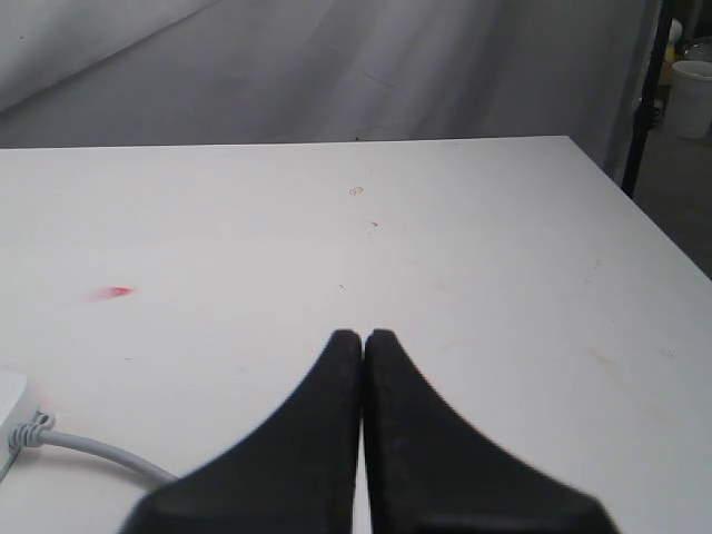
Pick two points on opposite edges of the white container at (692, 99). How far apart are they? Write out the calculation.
True size ~ 37.3 cm
Opposite edges: (687, 60), (687, 138)
Size in pixels = 138 - 60 = 78 px
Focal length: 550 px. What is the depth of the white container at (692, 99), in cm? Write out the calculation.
Depth = focal length * true size / size in pixels = 550 * 37.3 / 78 = 263.0 cm
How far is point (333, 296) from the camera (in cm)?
42.4
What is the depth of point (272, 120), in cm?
96.1
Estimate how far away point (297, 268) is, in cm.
45.5
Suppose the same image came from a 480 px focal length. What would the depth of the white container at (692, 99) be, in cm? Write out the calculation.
Depth = focal length * true size / size in pixels = 480 * 37.3 / 78 = 229.5 cm
